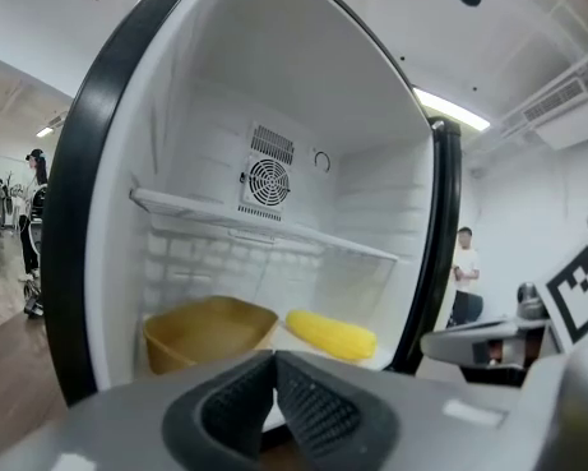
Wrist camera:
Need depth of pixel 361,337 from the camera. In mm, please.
248
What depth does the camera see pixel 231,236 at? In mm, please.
308
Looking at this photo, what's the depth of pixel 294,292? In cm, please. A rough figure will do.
40
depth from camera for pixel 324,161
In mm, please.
422
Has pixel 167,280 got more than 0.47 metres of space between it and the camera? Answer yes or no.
no
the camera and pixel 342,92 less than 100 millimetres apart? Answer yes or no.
no
